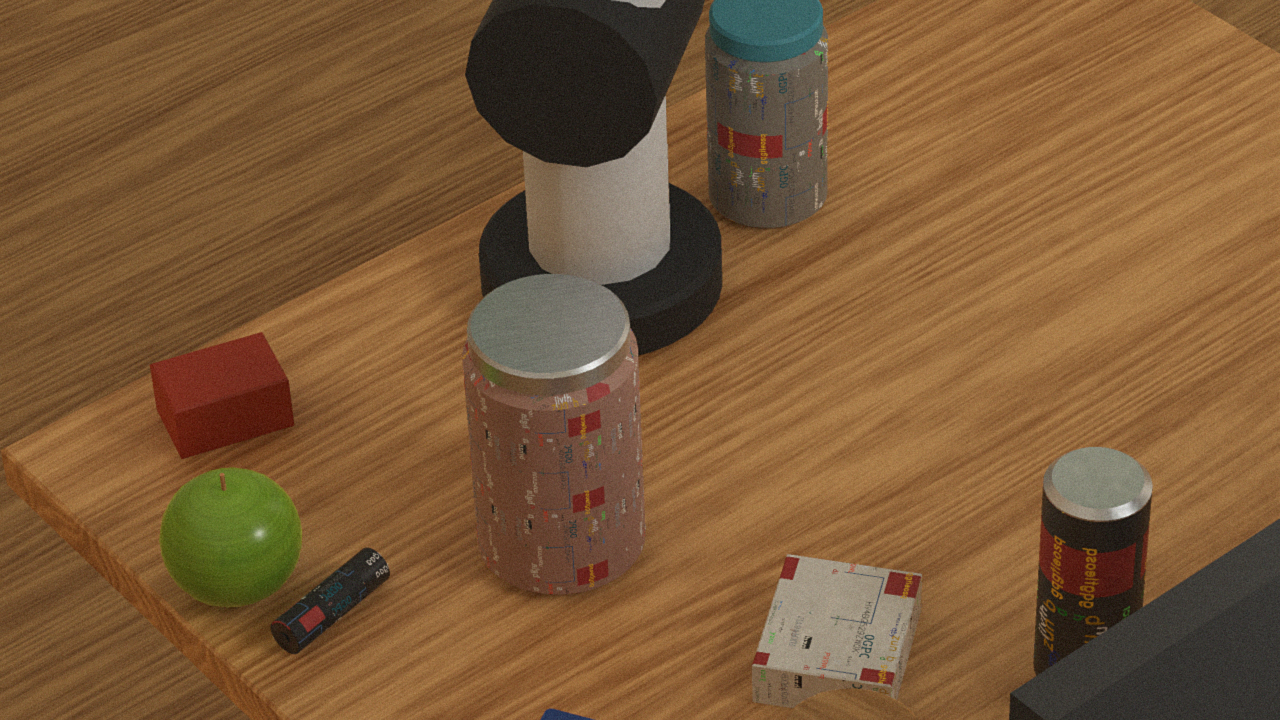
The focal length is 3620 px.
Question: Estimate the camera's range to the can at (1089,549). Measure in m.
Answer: Approximately 1.76 metres.

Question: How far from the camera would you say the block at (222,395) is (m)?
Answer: That's 1.98 metres.

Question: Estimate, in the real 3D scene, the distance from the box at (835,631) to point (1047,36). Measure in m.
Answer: It's about 0.58 metres.

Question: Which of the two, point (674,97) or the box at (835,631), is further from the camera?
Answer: Point (674,97) is further.

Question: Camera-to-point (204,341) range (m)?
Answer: Around 3.24 metres.

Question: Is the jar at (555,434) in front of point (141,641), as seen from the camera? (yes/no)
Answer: yes

